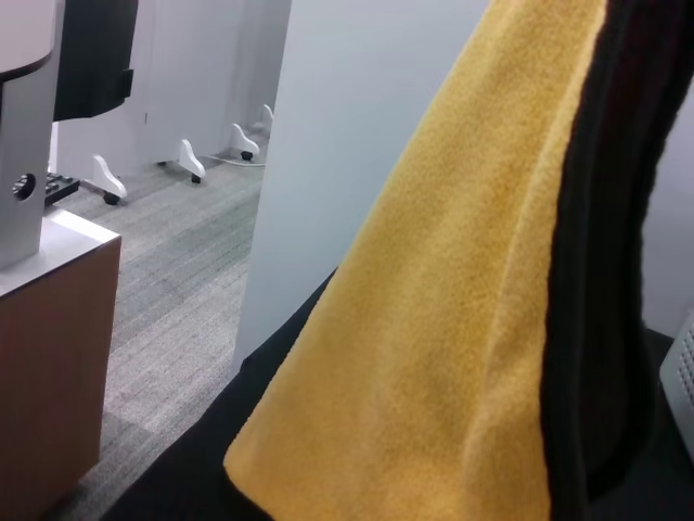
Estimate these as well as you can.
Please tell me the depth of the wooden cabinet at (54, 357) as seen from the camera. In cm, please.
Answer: It's roughly 99.4 centimetres from the lens.
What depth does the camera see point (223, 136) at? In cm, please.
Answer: Estimated at 283.1 centimetres.
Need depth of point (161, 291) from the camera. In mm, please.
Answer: Roughly 1887 millimetres.
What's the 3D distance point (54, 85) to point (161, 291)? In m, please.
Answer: Around 1.119 metres.
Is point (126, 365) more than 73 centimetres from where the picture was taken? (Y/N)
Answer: Y.
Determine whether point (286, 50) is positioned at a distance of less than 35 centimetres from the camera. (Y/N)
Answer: N.
